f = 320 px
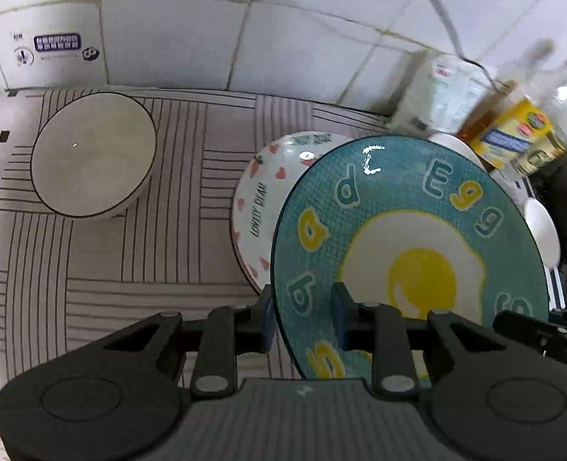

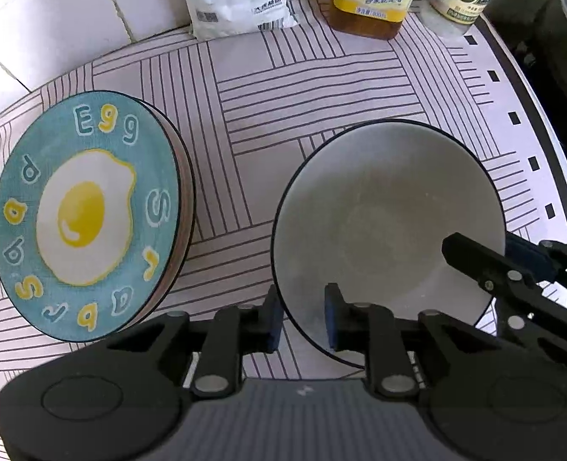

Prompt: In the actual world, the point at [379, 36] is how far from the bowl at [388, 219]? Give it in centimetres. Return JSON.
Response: {"answer_cm": 23.1}

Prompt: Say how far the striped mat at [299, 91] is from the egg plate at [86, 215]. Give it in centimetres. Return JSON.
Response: {"answer_cm": 21.6}

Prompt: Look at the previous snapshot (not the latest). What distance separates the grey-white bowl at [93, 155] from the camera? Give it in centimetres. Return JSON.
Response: {"answer_cm": 25.8}

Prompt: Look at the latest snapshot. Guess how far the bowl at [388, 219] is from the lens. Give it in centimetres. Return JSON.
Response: {"answer_cm": 16.5}

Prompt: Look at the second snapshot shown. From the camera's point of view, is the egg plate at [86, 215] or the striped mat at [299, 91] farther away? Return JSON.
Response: {"answer": "striped mat"}

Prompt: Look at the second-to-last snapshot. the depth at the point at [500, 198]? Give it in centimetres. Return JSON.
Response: {"answer_cm": 19.2}

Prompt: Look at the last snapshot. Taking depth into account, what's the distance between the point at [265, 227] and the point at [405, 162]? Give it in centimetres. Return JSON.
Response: {"answer_cm": 13.2}

